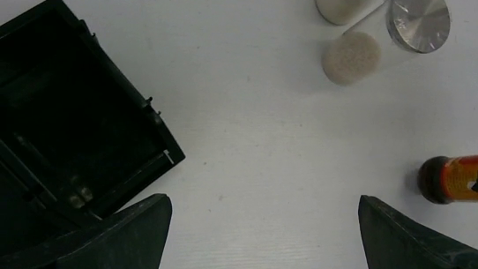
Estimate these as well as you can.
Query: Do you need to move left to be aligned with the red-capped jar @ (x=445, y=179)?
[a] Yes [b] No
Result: [b] No
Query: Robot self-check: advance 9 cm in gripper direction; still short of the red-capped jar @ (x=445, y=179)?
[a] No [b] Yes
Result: [b] Yes
